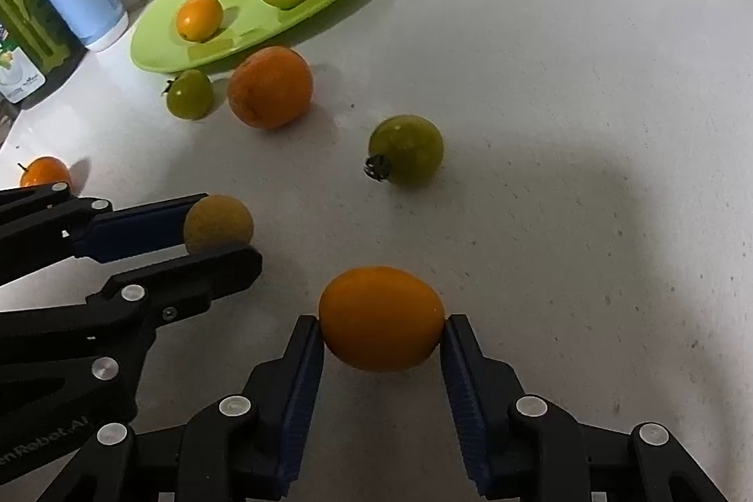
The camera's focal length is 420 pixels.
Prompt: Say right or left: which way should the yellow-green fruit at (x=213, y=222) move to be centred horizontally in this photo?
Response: Right.

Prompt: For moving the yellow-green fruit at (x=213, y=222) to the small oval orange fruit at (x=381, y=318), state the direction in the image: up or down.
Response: Down.

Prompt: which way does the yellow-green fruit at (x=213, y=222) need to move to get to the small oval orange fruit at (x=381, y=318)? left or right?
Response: Right.

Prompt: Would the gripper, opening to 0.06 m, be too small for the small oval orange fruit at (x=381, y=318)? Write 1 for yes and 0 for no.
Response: 0

